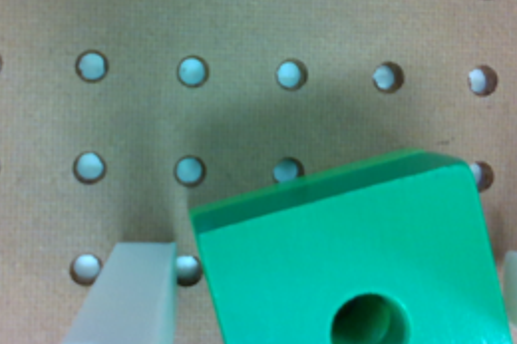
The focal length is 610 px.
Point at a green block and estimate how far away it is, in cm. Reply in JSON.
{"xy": [354, 265], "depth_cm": 12.8}
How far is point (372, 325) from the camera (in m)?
0.14
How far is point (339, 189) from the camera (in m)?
0.13
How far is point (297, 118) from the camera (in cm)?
15.7
